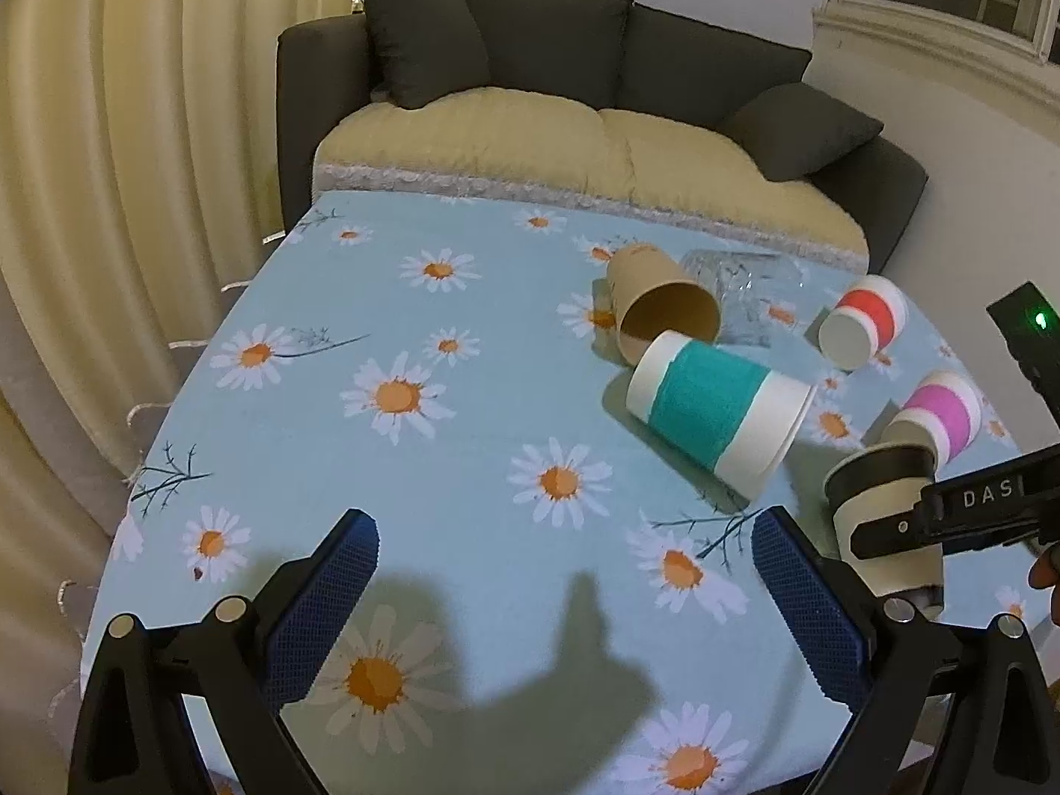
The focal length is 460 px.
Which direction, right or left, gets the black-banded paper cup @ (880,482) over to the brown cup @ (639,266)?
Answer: Left.
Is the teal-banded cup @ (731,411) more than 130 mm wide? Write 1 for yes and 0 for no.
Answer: 0
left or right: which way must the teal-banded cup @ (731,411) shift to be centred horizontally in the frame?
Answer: Left.
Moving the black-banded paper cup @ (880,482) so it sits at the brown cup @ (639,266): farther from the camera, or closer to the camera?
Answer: Farther.
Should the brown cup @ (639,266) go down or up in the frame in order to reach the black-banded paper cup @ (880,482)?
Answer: Down.
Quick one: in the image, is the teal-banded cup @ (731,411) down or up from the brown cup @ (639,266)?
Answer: Down.
